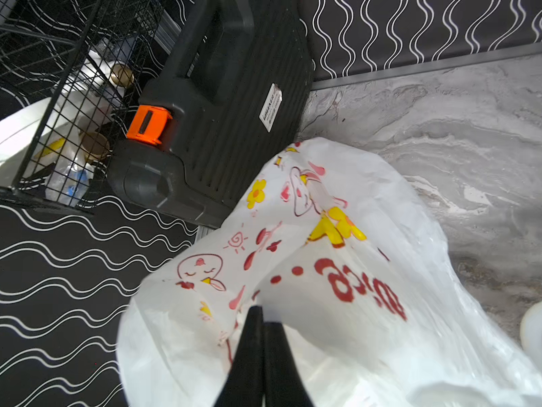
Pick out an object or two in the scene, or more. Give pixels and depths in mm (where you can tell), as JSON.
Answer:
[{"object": "black tool case", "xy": [226, 105], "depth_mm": 259}, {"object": "plastic bag", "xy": [350, 247]}]

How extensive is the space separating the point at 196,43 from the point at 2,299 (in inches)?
14.30

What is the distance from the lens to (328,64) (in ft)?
1.53

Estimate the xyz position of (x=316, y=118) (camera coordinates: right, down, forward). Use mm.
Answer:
(93, -166, 466)

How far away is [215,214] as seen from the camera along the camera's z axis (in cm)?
28.8

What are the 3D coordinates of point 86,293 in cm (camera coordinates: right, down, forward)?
(-27.8, 12.7, 34.2)

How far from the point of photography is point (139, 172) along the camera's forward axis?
206mm

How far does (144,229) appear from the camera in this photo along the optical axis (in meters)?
0.41

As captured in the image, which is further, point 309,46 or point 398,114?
point 309,46

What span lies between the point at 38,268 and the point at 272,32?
1.406 ft

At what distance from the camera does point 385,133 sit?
40.9cm

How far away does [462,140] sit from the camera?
1.187 ft

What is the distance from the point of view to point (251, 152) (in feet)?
1.05

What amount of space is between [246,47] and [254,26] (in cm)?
2.8

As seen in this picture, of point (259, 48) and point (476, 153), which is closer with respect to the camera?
point (259, 48)

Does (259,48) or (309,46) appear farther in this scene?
(309,46)

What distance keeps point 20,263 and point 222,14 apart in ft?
1.24

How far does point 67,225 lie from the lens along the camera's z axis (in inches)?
12.33
